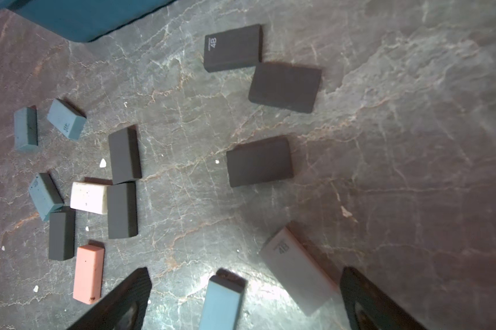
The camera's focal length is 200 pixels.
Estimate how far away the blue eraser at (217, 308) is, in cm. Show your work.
True size ≈ 2.7 cm
Edge pixels: (203, 306), (239, 313)
Apparent size = sqrt((239 - 203)^2 + (313 - 306)^2) = 37 px
Depth = focal length * true size / apparent size = 200 * 2.7 / 37 = 14.6 cm
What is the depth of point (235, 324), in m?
0.13
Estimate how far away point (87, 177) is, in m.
0.20
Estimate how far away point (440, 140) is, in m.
0.11
